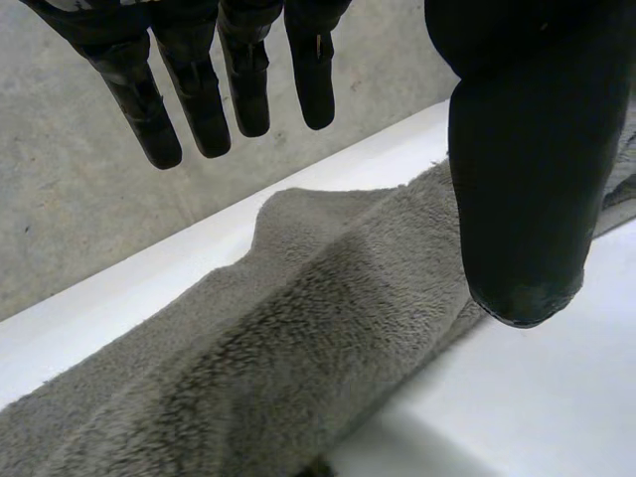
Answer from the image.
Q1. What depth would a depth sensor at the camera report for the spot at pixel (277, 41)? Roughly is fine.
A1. 69 centimetres.

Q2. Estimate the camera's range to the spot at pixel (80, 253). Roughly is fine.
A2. I'd say 58 centimetres.

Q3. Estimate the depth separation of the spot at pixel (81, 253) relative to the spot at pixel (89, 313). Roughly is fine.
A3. Around 11 centimetres deeper.

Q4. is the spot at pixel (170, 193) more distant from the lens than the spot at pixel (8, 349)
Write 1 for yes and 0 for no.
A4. 1

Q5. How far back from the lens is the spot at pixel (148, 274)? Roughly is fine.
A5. 52 centimetres from the camera.

